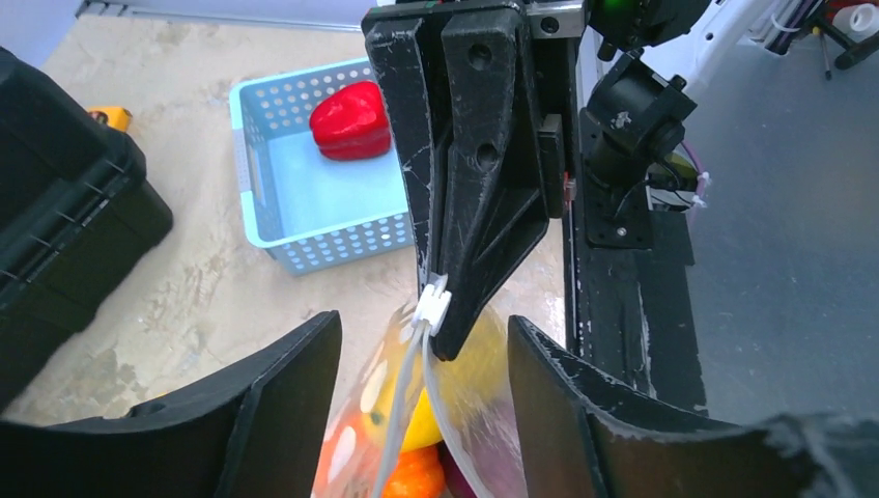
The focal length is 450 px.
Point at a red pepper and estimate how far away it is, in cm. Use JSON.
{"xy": [349, 123], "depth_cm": 48.6}
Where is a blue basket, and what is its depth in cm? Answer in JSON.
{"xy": [324, 210], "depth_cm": 49.7}
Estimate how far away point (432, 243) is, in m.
0.167
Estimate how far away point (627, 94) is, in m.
0.397
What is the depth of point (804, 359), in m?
0.420
